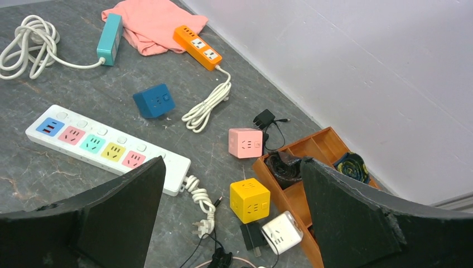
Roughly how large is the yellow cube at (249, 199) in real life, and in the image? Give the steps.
True size ≈ 7.9 cm
Edge pixels: (245, 180), (255, 220)
Size in pixels = √((255 - 245)² + (220 - 180)²) = 41 px
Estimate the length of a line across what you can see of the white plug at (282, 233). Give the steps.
True size ≈ 5.6 cm
Edge pixels: (273, 219), (291, 246)
Size in pixels = √((291 - 273)² + (246 - 219)²) = 32 px
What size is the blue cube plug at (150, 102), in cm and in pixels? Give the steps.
True size ≈ 8.0 cm
Edge pixels: (138, 109), (170, 93)
Size in pixels = √((170 - 138)² + (109 - 93)²) = 36 px
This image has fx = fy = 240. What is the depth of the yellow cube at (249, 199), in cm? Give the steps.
Depth = focal length · true size / size in pixels = 240 · 7.9 / 41 = 46.2 cm
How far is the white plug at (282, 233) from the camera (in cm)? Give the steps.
Depth = focal length · true size / size in pixels = 240 · 5.6 / 32 = 42.0 cm
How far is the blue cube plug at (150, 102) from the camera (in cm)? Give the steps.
Depth = focal length · true size / size in pixels = 240 · 8.0 / 36 = 53.3 cm
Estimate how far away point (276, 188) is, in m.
0.513
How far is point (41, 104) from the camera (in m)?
0.503
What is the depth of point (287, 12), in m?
0.654
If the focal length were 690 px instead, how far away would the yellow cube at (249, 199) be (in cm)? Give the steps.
Depth = focal length · true size / size in pixels = 690 · 7.9 / 41 = 133.0 cm
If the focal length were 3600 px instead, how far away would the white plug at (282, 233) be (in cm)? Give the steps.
Depth = focal length · true size / size in pixels = 3600 · 5.6 / 32 = 630.0 cm
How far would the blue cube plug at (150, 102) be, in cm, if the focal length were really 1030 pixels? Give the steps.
Depth = focal length · true size / size in pixels = 1030 · 8.0 / 36 = 228.9 cm
